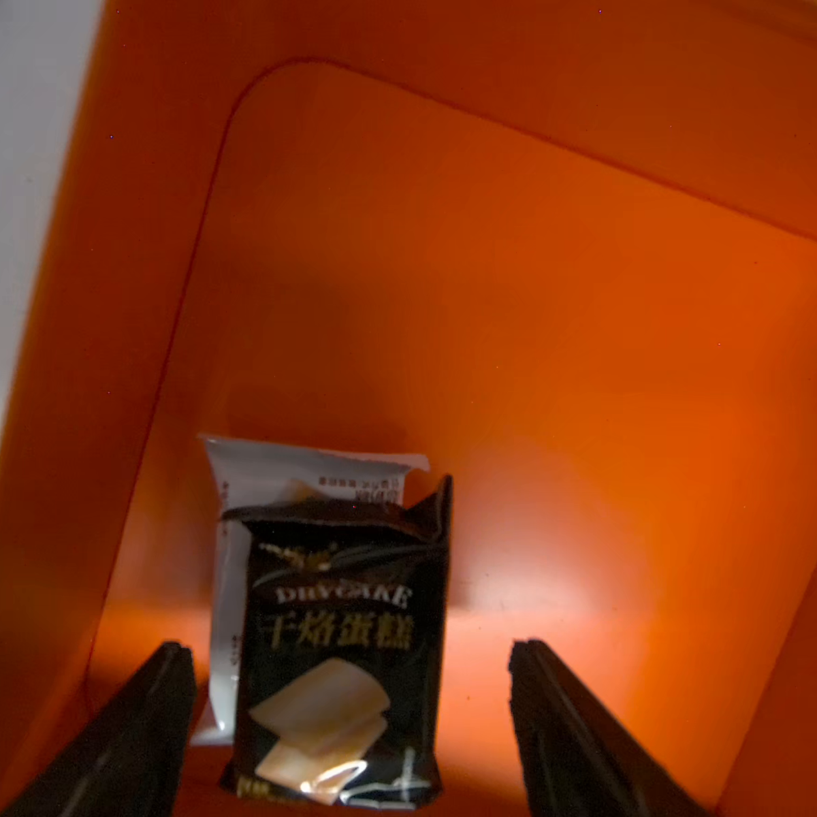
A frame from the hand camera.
Input: In your own frame, how far and which ways do you need to move to touch the black cookie packet at (338, 658), in centimeters? Use signs: + is left and down and forward.
Output: (0.4, 0.0, 0.0)
Input: In your own frame, how far and which ways do you need to move to touch the white cookie packet at (252, 481), in centimeters? Count left and down and forward as positive.
Output: (2.4, -2.4, 2.5)
